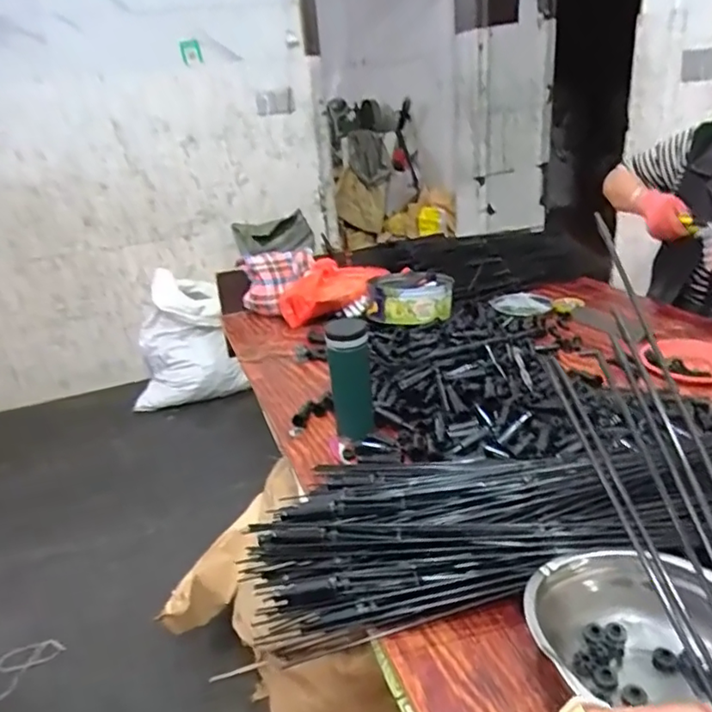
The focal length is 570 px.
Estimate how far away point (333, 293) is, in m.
1.325
